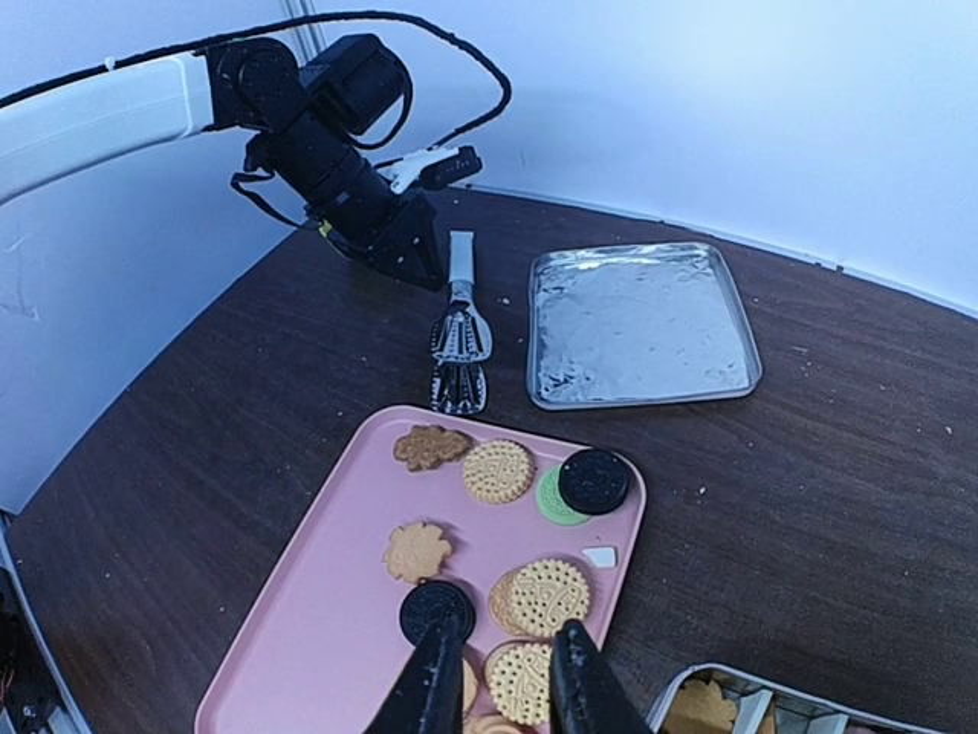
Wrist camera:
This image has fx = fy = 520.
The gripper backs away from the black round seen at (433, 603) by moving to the right.
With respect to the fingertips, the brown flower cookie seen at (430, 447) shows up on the left side of the frame.
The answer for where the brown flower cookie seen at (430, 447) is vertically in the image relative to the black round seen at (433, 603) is up.
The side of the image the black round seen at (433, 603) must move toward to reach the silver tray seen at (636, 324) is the right.
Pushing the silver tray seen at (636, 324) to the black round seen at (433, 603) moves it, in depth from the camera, closer
